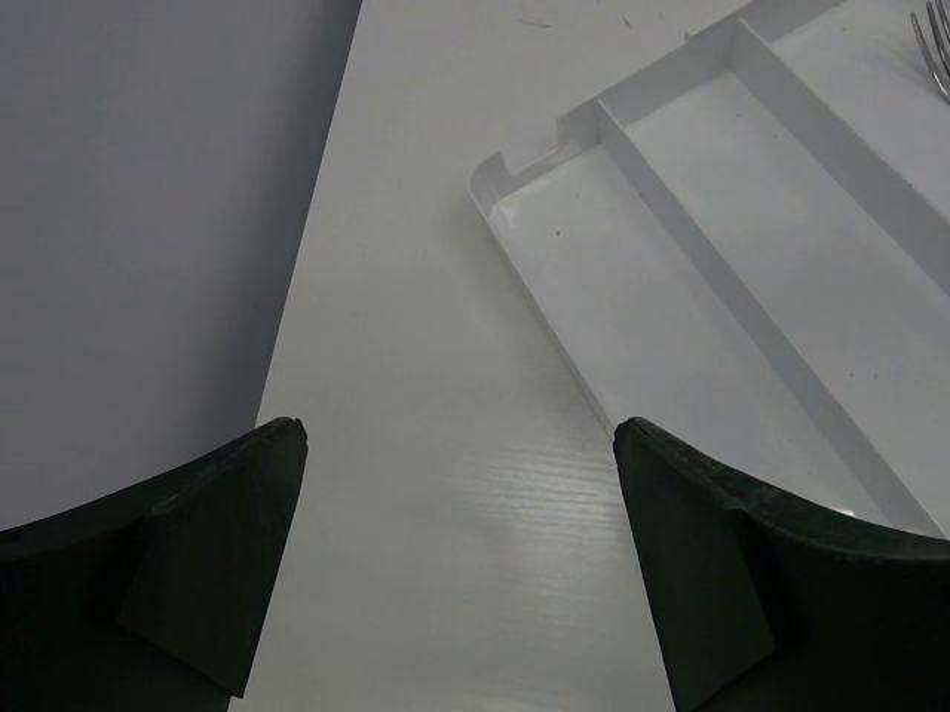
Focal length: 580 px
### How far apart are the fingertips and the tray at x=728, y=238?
around 199 mm

